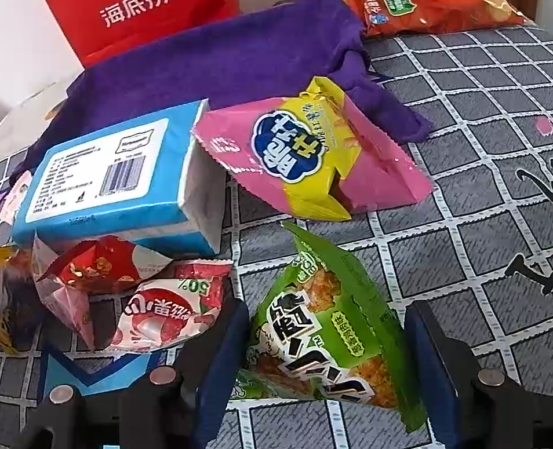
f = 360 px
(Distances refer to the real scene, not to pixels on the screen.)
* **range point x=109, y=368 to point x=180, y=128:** 15.3 cm.
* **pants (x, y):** Pants not found.
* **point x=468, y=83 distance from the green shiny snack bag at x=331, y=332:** 26.3 cm.
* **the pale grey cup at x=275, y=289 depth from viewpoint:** Not in view.
